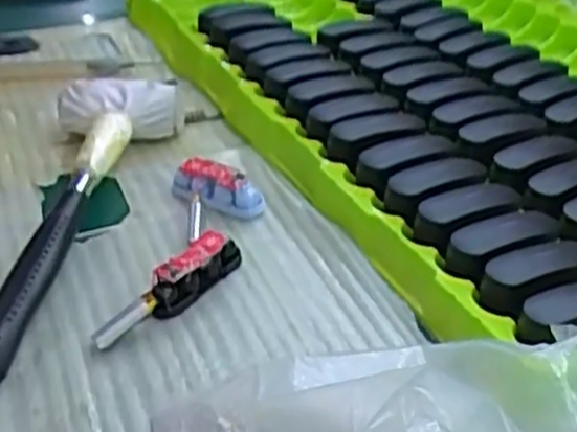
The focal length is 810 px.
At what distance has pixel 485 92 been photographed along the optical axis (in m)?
0.544

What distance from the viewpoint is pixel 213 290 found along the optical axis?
42.4 centimetres

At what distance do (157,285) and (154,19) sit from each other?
13.17 inches

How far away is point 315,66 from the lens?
56.1cm

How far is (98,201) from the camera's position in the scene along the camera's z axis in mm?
484

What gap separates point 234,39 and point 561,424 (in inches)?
15.29

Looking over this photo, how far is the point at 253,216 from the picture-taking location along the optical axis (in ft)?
1.559

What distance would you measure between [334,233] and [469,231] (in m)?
0.088

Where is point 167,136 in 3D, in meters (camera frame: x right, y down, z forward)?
(-0.080, -0.053, 0.551)

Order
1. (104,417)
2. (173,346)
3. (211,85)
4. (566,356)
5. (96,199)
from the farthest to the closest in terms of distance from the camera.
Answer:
(211,85) → (96,199) → (173,346) → (104,417) → (566,356)

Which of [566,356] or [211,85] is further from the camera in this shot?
[211,85]

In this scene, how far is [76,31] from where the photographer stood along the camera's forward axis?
0.692 meters

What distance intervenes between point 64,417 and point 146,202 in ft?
0.524

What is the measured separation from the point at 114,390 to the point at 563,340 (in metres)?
0.197

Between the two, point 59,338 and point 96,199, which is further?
point 96,199

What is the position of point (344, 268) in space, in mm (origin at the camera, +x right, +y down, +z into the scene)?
(30, 28, 433)

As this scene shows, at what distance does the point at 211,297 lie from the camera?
1.382 ft

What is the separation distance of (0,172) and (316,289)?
0.773 ft

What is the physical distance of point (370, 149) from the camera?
0.460m

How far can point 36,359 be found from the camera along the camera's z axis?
39.0 centimetres

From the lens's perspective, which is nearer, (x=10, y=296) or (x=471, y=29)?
(x=10, y=296)

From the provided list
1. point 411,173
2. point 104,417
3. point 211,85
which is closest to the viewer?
point 104,417

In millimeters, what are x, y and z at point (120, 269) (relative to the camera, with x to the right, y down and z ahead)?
(-88, 28, 438)
